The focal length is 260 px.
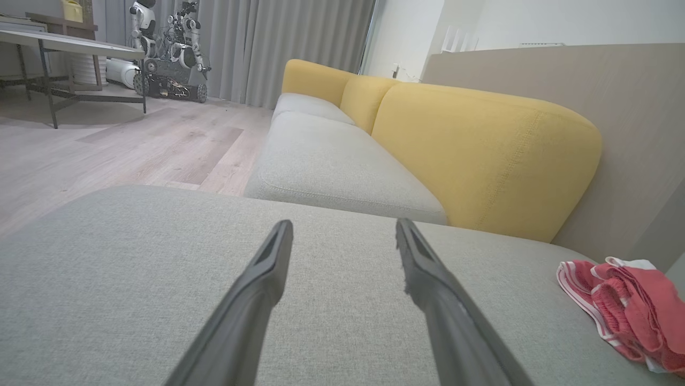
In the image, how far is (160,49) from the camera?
2.785 metres

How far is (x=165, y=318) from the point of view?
0.221m

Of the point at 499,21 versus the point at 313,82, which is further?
the point at 313,82

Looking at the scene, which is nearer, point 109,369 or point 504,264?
point 109,369

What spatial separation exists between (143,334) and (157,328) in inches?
0.40

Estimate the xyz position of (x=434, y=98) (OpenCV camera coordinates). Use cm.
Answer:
(36.7, -42.2, 103.4)

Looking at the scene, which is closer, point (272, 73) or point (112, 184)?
point (112, 184)

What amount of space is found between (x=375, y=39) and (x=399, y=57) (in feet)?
3.117

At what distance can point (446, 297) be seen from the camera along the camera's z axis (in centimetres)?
6.8

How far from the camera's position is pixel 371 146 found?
113.8cm

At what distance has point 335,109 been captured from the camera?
2.199 meters

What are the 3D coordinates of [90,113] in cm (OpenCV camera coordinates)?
(-173.2, -62.7, 171.8)

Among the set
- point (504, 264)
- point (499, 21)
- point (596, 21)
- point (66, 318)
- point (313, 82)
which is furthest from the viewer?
point (313, 82)

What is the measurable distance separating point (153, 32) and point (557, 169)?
12.367 ft

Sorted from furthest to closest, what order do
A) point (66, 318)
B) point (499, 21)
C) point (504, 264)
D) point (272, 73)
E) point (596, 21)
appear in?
point (272, 73)
point (499, 21)
point (596, 21)
point (504, 264)
point (66, 318)

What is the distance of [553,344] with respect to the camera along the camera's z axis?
0.972 ft

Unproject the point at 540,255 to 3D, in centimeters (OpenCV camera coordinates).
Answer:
(40.7, 10.6, 52.5)

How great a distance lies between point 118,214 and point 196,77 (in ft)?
10.379

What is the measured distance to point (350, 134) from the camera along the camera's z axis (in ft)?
4.087

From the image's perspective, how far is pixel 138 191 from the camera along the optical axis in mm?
409

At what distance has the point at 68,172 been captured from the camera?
1.027m

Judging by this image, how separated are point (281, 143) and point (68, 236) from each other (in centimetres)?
64.1

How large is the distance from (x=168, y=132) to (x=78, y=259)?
1.858 meters
